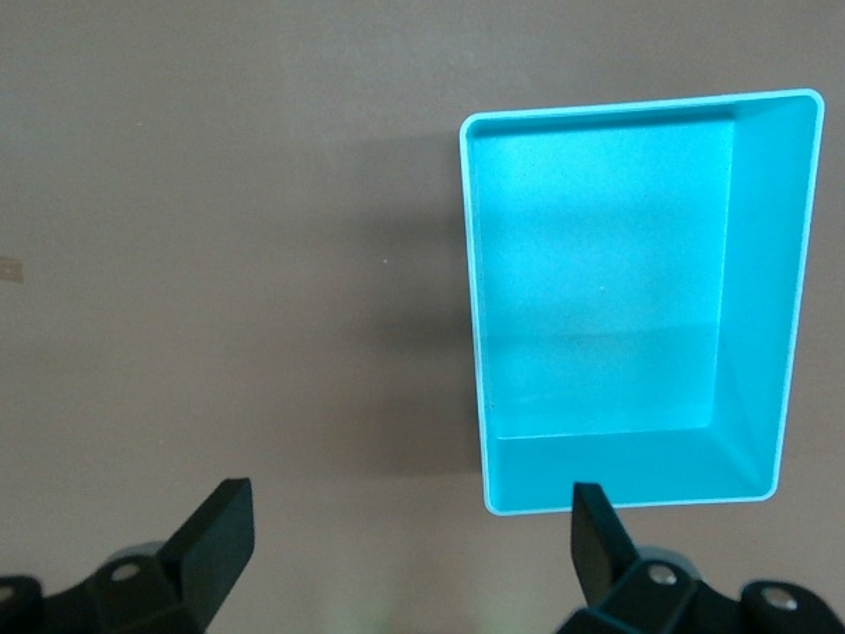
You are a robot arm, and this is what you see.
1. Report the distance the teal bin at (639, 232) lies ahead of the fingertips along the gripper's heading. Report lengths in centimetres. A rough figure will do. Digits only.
33
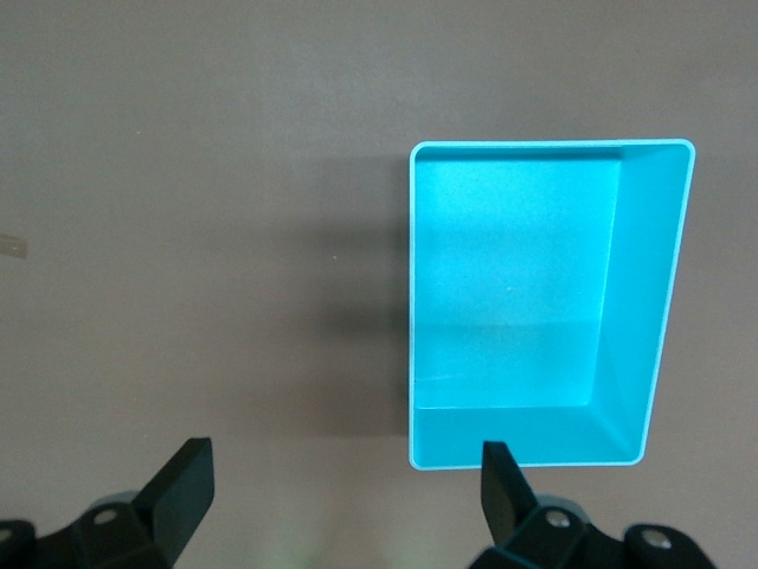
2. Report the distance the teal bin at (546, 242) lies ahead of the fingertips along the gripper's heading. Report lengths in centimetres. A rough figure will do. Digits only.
35
